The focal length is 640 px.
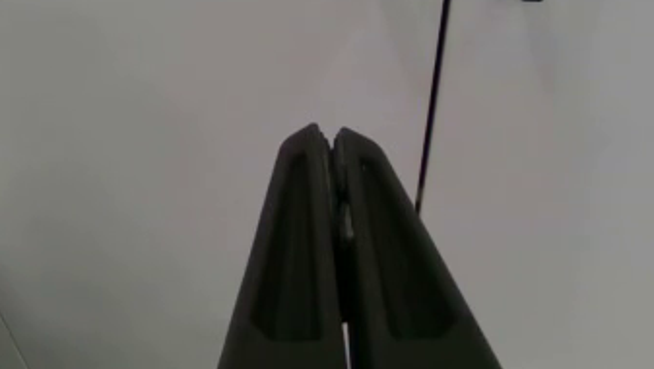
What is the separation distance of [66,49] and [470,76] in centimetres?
26.1

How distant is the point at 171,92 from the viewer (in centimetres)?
41.8

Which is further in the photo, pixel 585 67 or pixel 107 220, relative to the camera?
pixel 107 220

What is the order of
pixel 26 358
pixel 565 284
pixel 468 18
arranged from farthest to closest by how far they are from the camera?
pixel 26 358 → pixel 565 284 → pixel 468 18

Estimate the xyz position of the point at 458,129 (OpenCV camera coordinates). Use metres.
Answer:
(0.087, -0.037, 0.426)

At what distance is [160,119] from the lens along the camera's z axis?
1.421 ft

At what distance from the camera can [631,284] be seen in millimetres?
516

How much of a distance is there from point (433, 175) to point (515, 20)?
0.415 ft

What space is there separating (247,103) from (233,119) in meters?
0.017

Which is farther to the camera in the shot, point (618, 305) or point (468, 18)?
point (618, 305)

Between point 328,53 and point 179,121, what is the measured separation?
0.389 ft

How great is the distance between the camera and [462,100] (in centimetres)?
41.0

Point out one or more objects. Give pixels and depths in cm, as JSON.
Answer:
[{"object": "white cabinet doors", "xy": [154, 68], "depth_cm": 40.6}]

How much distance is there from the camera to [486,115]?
0.416 m

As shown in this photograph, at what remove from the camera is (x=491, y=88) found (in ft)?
1.322

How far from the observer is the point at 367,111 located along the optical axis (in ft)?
1.375

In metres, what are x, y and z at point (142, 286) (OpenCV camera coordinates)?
(-0.167, 0.092, 0.560)

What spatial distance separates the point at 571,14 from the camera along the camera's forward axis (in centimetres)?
36.7
